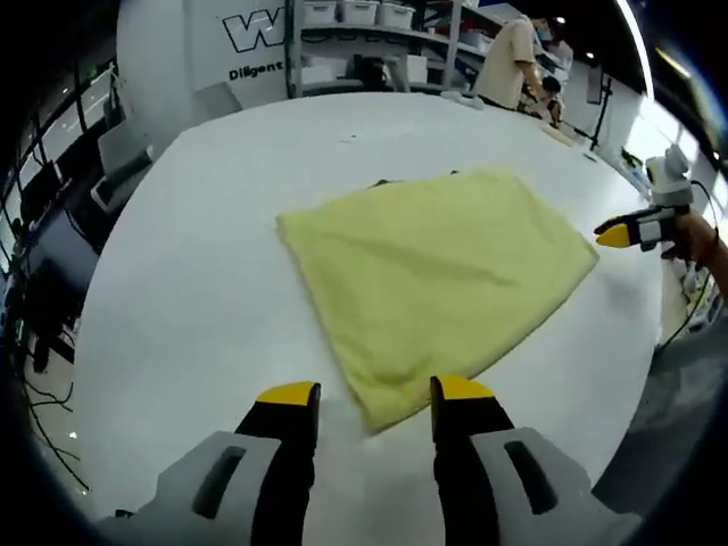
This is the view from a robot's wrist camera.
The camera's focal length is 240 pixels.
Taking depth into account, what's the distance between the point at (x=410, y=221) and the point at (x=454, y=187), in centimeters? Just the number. 10.1
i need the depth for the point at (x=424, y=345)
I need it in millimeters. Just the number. 152
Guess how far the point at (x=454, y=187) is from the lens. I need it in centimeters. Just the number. 27.4
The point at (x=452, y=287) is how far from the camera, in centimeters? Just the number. 18.3
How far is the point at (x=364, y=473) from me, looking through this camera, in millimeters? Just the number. 103
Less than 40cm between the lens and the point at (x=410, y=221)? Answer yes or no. yes
